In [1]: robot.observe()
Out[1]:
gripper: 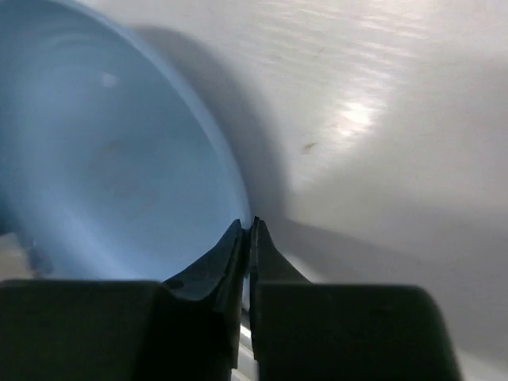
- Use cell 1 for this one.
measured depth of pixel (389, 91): 105 mm
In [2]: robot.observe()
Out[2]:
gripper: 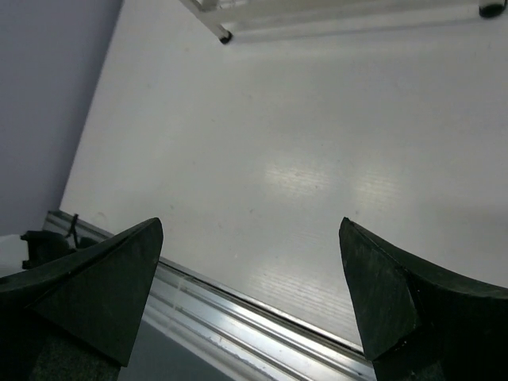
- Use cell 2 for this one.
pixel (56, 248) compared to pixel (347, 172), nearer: Pixel (347, 172)
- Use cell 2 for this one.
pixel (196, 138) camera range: 531 mm
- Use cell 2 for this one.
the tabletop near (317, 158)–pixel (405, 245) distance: 145 mm
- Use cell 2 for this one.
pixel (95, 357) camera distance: 91 mm
